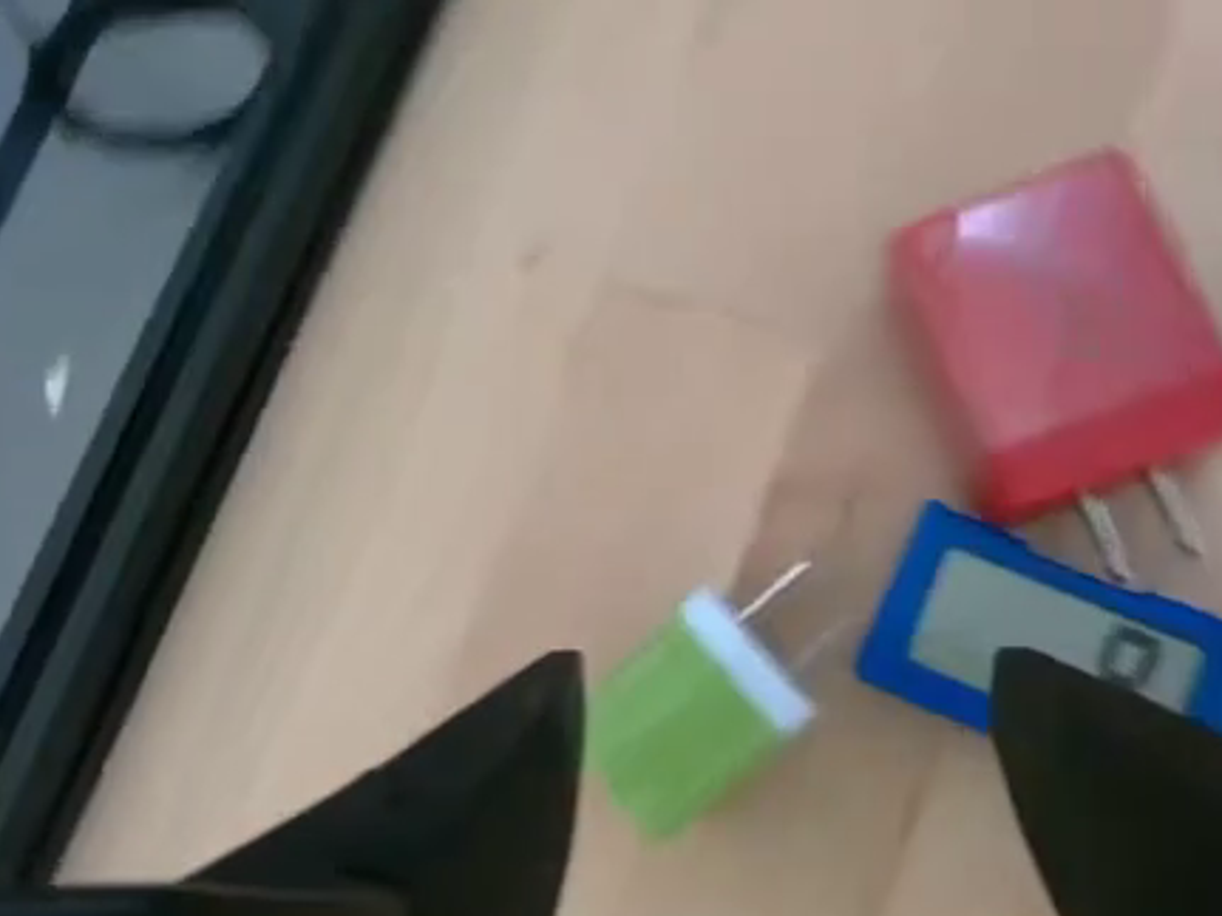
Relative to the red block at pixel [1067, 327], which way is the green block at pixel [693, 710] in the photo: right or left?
Left.

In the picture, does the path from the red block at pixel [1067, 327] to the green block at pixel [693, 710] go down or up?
Down.

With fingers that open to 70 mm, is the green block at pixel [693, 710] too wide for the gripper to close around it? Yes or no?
No.

